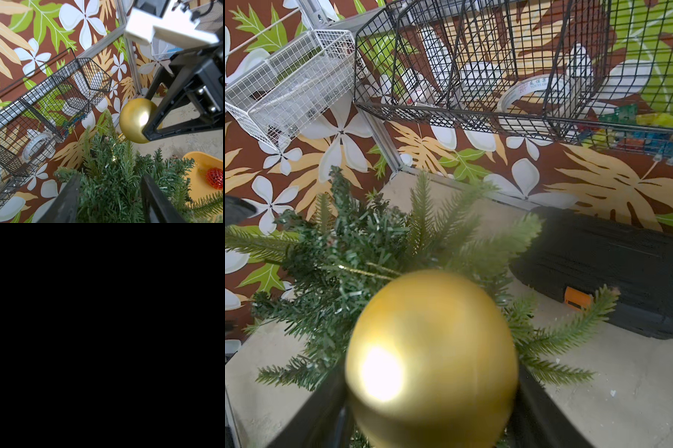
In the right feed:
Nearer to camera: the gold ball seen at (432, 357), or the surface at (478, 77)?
gold ball seen at (432, 357)

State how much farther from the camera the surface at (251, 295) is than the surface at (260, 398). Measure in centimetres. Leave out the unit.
12.7

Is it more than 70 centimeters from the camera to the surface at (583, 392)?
No.

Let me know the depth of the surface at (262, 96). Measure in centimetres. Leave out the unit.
51.5

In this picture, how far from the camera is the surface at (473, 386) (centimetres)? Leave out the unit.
6.6

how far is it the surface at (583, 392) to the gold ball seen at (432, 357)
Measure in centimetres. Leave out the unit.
41.1

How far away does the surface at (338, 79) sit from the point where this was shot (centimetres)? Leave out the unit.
50.6

